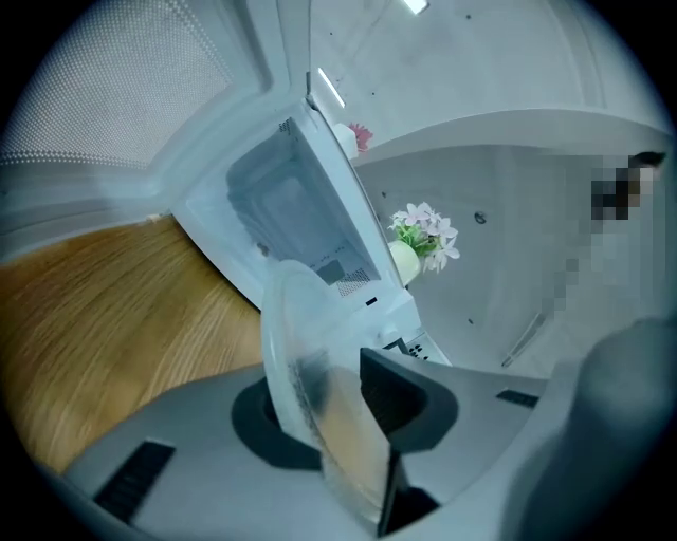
Q: Please tell me the depth of the spot at pixel (201, 217) as seen from the camera.
A: about 17.5 centimeters
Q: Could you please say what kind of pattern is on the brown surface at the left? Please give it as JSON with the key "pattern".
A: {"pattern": "wood grain"}
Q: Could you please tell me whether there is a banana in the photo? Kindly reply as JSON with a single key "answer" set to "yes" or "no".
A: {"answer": "no"}
Q: Please tell me the depth of the spot at pixel (373, 224) as seen from the camera.
A: about 22.1 centimeters
Q: What's the range from the camera to the microwave located at (306, 228)?
A: about 44.6 centimeters
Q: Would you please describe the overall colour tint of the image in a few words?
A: Cool, bluish tint
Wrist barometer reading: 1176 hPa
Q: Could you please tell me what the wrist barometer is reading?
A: The wrist barometer is reading 1176 hPa.
